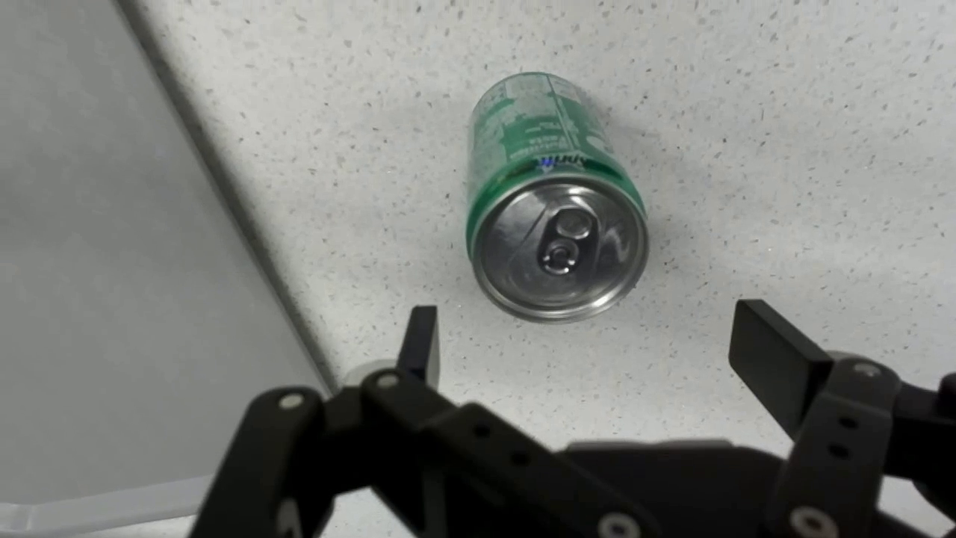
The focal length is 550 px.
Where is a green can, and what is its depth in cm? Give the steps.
Position in the image: (556, 240)
Edges: (469, 197), (640, 197)
Span in the image = 640 - 469 = 171 px
Real span ≈ 5.0 cm
Distance from the camera = focal length · real span / span in the image = 550 · 5.0 / 171 = 16.1 cm
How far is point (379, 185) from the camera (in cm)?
26.3
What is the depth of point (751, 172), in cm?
26.4
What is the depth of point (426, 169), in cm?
25.9
